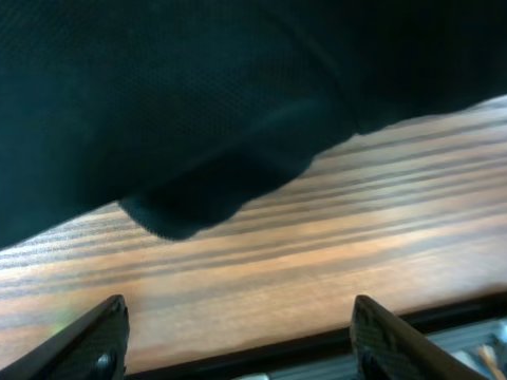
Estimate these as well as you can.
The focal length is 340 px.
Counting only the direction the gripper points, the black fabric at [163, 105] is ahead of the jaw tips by 0.02 metres.
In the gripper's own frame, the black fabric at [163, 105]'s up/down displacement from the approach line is 0.05 metres up.
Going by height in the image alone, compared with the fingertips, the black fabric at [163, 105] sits higher.
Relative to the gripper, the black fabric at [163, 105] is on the left.
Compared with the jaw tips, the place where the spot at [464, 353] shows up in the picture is lower.
